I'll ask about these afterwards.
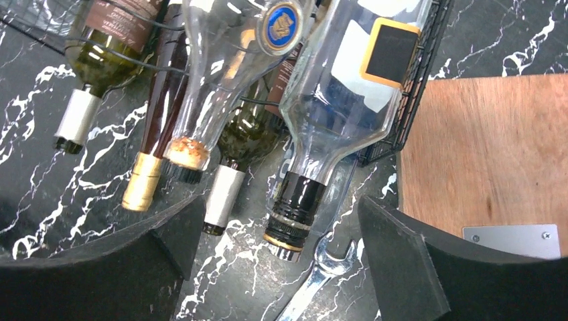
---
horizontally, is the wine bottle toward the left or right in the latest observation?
Left
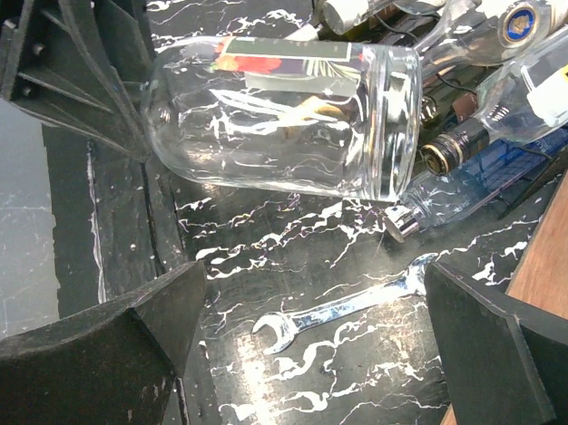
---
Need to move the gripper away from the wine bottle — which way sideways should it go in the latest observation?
Left
